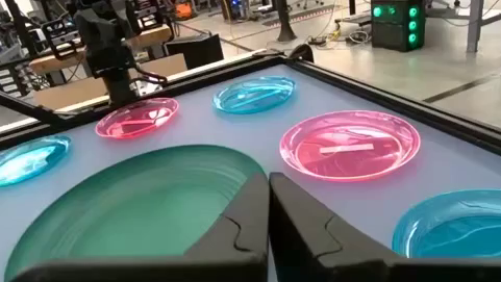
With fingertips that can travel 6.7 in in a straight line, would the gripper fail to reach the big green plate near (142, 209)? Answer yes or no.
yes
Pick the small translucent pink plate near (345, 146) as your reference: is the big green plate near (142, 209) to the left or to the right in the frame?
left
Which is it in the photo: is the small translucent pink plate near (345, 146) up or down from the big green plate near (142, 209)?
up
